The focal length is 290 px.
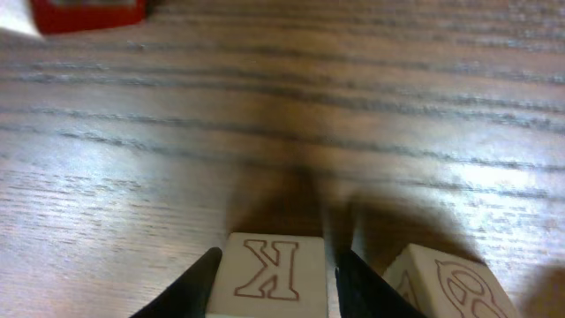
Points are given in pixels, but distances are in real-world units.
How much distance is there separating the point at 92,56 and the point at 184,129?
2.9 centimetres

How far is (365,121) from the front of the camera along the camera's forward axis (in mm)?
74

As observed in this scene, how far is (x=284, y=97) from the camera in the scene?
73 mm

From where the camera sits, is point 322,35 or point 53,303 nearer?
point 322,35

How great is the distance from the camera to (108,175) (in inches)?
3.59

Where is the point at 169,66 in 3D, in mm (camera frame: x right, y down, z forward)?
(-28, -23, 72)

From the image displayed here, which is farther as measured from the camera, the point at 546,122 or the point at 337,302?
the point at 337,302

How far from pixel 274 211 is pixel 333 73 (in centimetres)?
4.6

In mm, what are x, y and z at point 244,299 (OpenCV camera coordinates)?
(-9, 35, 70)

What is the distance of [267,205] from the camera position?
0.090 metres

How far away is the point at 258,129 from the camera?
7.8 cm

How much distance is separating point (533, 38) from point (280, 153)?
6.3 centimetres

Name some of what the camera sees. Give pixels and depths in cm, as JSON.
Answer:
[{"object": "round symbol", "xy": [446, 287], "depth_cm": 7.7}]

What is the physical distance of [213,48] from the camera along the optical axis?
69 mm

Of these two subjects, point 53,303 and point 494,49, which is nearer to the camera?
point 494,49

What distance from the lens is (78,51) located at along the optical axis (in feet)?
0.240

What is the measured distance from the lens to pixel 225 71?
0.235 feet

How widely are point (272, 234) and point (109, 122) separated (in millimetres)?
60
